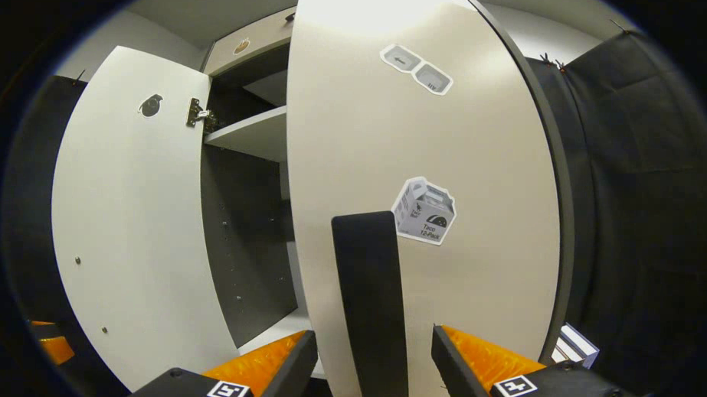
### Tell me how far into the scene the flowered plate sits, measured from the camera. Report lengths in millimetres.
Flowered plate not visible.

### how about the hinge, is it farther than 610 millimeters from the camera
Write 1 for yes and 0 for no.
0

